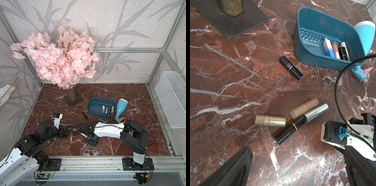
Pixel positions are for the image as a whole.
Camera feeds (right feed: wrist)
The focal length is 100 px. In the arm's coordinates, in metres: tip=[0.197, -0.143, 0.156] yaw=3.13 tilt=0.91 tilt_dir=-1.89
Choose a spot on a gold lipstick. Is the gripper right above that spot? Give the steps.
Gold lipstick: pixel (270, 122)
Going straight down, the gripper lands at: (271, 143)
Gap right in the image: about -0.008 m
Gap up in the image: about 0.038 m
Image right, in the arm's axes = (cos(yaw), sin(yaw)) = (cos(3.13), sin(3.13)) = (-1.000, 0.012)
Image up, in the arm's axes = (-sin(yaw), cos(yaw)) = (-0.012, -1.000)
Move = gap right * image right + gap up * image up = -0.008 * (-1.000, 0.012) + 0.038 * (-0.012, -1.000) = (0.008, -0.038) m
Goal = tip + move = (0.197, -0.143) + (0.008, -0.038) = (0.205, -0.181) m
Length of the move = sqrt(0.008^2 + (-0.038)^2) = 0.039 m
Lined up (within 0.02 m)? 0.039 >= 0.02, so no
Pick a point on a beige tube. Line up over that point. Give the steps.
Beige tube: pixel (304, 109)
Going straight down, the gripper lands at: (271, 143)
Gap right in the image: about 0.072 m
Gap up in the image: about 0.072 m
Image right, in the arm's axes = (cos(yaw), sin(yaw)) = (cos(3.13), sin(3.13)) = (-1.000, 0.012)
Image up, in the arm's axes = (-sin(yaw), cos(yaw)) = (-0.012, -1.000)
Move = gap right * image right + gap up * image up = 0.072 * (-1.000, 0.012) + 0.072 * (-0.012, -1.000) = (-0.073, -0.071) m
Goal = tip + move = (0.197, -0.143) + (-0.073, -0.071) = (0.124, -0.214) m
Length of the move = sqrt((-0.073)^2 + (-0.071)^2) = 0.102 m
Lined up before the move (within 0.02 m)? 0.102 >= 0.02, so no
